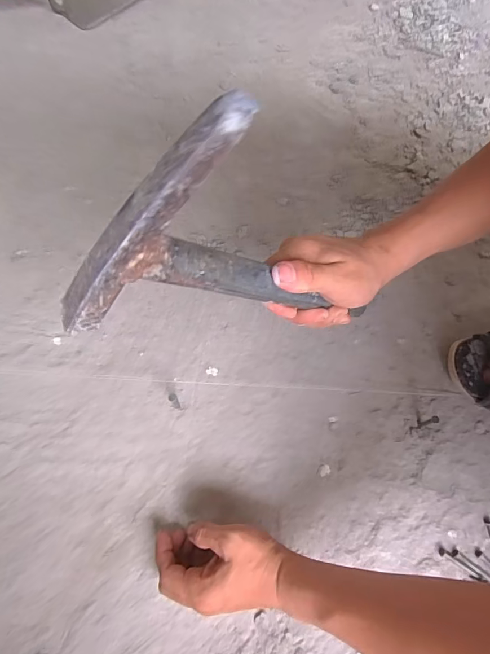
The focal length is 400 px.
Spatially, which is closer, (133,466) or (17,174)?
(133,466)

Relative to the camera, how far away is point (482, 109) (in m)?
0.646

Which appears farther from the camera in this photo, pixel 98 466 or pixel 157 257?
pixel 98 466

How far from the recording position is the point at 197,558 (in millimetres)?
393

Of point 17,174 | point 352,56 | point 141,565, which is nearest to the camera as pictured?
point 141,565

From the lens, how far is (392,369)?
0.482 m

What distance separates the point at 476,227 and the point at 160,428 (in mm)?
376

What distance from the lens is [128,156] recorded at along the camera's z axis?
624 mm

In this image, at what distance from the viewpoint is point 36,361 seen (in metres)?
0.495

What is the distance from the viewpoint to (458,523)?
41.1 centimetres

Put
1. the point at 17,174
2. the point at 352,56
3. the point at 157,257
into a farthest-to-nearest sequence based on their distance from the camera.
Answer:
the point at 352,56
the point at 17,174
the point at 157,257

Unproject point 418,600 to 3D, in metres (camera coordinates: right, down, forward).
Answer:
(0.115, 0.179, 0.255)

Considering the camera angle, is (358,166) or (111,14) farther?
(111,14)

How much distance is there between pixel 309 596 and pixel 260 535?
68 mm

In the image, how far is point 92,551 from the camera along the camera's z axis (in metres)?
0.417

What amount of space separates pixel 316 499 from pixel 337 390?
0.402ft

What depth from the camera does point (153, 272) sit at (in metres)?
0.223

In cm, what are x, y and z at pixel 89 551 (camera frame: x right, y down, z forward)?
(-15.5, 22.9, 41.7)

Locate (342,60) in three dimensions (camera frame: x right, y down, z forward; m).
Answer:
(0.178, -0.473, 0.697)

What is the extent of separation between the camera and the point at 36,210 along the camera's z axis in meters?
0.576

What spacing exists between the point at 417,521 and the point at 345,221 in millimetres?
391

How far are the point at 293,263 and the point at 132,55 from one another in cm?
64.3

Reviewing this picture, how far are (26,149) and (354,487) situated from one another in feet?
2.136
